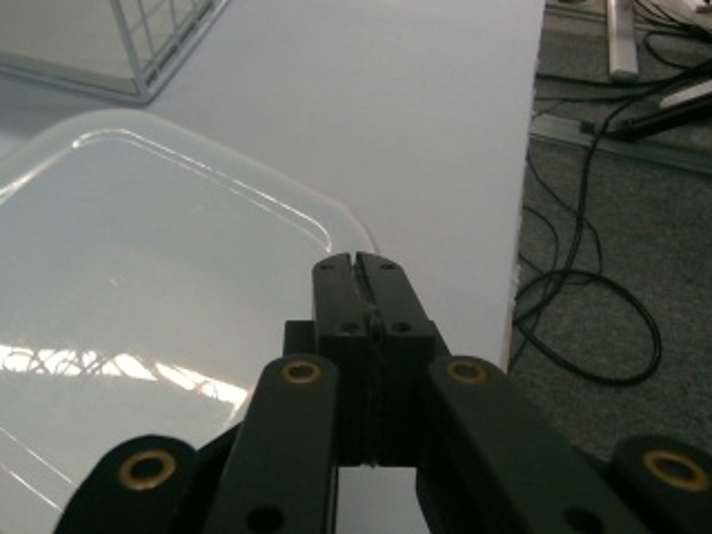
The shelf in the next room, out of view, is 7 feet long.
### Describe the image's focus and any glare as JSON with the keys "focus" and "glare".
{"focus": "slightly soft", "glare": "bright reflections on the translucent plastic"}

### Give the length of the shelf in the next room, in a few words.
7 feet

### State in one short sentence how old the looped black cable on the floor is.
The photo can't show how old the cable is.

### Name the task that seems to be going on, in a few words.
Unclear; perhaps tabletop manipulation with a closed gripper

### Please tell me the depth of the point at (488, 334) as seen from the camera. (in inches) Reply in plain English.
The camera sees the point at (488, 334) at a depth of 7.9 inches.

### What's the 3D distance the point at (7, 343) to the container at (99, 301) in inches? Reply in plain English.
The real-world distance between the point at (7, 343) and the container at (99, 301) is approximately 1.4 inches.

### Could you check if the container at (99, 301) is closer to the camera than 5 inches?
no

